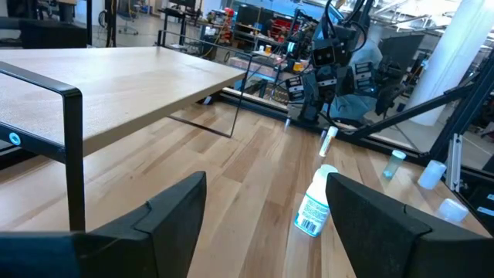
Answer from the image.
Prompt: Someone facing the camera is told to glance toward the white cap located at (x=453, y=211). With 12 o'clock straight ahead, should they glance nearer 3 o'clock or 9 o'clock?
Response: 9 o'clock

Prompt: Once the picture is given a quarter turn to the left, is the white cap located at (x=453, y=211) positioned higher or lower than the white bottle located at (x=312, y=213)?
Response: higher

